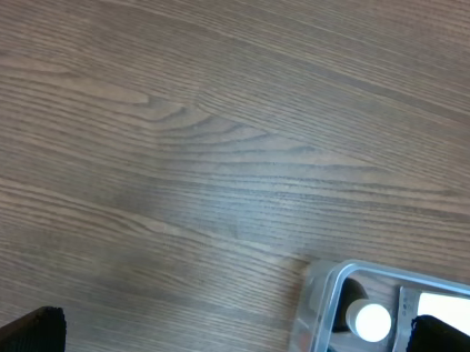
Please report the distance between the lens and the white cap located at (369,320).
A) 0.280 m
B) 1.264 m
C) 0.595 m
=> A)
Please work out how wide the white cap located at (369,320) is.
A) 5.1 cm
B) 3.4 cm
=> B)
